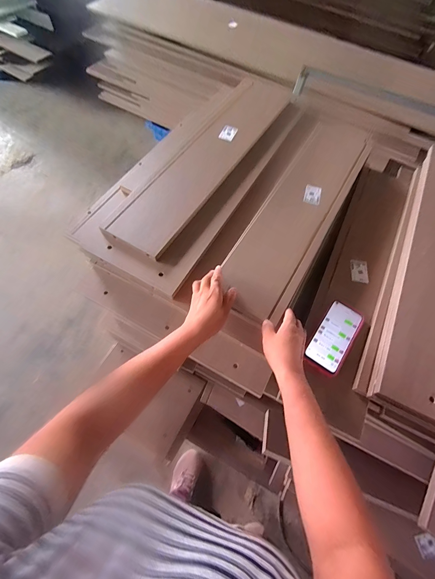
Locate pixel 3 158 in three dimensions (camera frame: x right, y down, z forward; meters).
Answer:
(-1.598, -0.977, 2.085)

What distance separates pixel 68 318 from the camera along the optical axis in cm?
160.3

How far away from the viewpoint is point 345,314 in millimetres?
621

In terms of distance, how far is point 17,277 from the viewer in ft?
5.592

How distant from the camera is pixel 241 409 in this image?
88.6cm

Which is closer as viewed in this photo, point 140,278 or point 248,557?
point 248,557

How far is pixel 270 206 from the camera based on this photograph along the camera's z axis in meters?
0.696

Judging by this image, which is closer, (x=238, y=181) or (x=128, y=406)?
(x=128, y=406)

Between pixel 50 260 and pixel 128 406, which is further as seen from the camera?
pixel 50 260

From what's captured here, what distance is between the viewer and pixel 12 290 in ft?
5.415

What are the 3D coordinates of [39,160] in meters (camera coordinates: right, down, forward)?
(-1.300, -0.946, 2.041)

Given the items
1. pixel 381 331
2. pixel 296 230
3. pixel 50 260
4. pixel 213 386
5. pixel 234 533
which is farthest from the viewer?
pixel 50 260

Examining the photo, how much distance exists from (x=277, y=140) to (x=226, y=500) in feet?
4.684

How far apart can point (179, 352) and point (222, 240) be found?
0.315 metres

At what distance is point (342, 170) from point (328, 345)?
510mm

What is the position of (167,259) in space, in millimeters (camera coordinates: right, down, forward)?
(-112, -67, 629)

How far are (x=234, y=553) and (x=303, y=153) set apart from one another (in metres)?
0.895

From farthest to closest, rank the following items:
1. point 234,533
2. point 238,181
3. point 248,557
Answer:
1. point 238,181
2. point 234,533
3. point 248,557

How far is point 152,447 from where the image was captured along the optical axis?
2.662ft

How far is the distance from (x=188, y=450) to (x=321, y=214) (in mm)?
1152

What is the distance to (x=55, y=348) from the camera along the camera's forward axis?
58.24 inches

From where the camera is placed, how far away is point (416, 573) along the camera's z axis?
1.069 meters

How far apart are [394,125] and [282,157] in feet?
3.702
